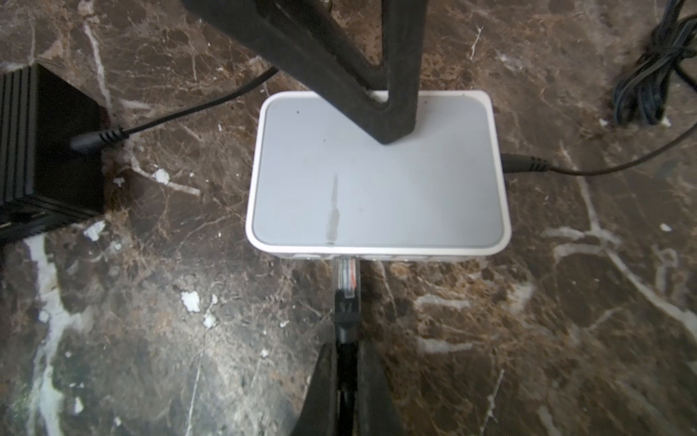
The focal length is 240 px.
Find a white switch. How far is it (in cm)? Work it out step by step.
Location: (376, 177)
Opposite edges: (251, 175), (503, 175)
Span in the image = 503 - 251 = 252 px
Physical span: about 10.3 cm
Distance from the camera = focal length * physical span / span in the image = 240 * 10.3 / 252 = 9.8 cm
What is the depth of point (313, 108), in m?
0.110
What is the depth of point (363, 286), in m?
0.111
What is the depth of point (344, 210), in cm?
9.7
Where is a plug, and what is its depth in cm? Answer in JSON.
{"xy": [346, 273], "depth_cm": 9.9}
